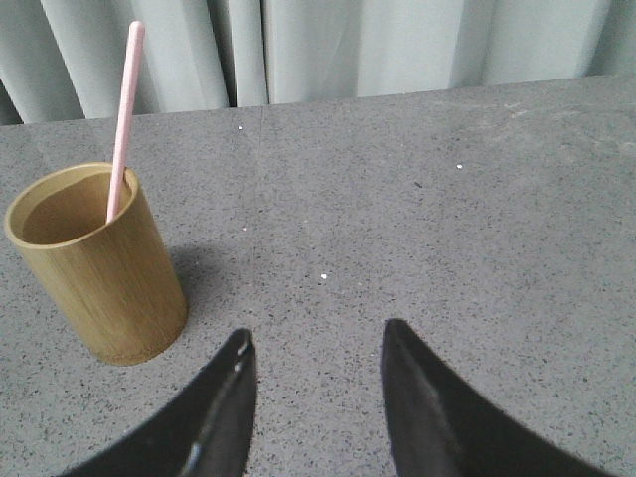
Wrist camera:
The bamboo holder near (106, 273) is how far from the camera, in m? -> 0.297 m
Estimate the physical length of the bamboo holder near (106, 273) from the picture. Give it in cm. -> 14.6 cm
